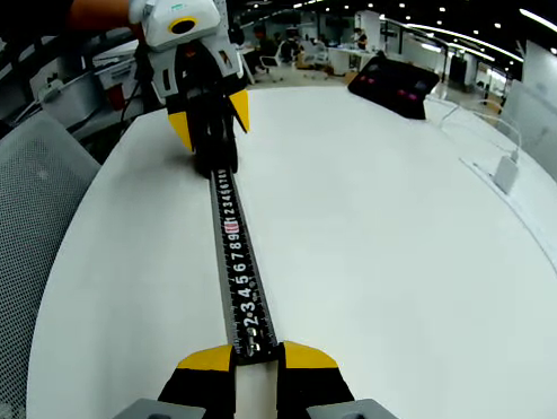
From the viewpoint of this shot, is pixel [131, 332] under 5.8 centimetres away? no
Let me know the depth of pixel [166, 179]. Use centimeters. It's 26.1 centimetres away.
How far off is pixel [99, 269] from whoever took this picture (centimeters)? 16.1 centimetres, roughly.
Guess how far pixel [334, 303] is from the lens. Use centimeters. It's roughly 14.6 centimetres from the lens.
Depth reading at pixel [95, 142] (centimeters)? Pixel [95, 142] sits about 97.4 centimetres away.
Depth-wise, pixel [347, 43] or pixel [396, 226]: which comes first? Pixel [396, 226] is nearer the lens.
I need the actual distance from pixel [99, 269] to pixel [396, 226], not the on-screen one. Use centimeters. Roughly 26.7 centimetres.
